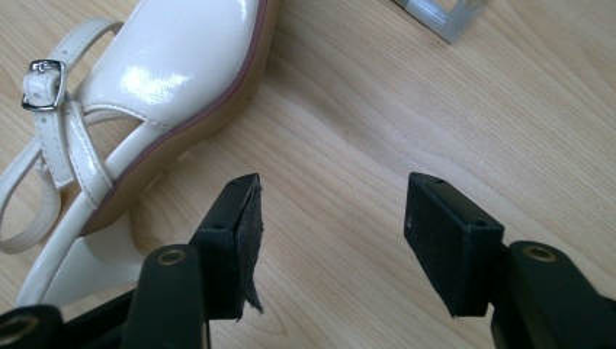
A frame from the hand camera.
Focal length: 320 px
estimated depth of the point at x=594, y=125: 7.1 inches.
the point at x=542, y=178 depth estimate: 6.9 inches.
viewer distance to the point at x=39, y=54: 7.2 inches.
farther item, the point at x=440, y=256 vs the point at x=57, y=41: The point at x=57, y=41.
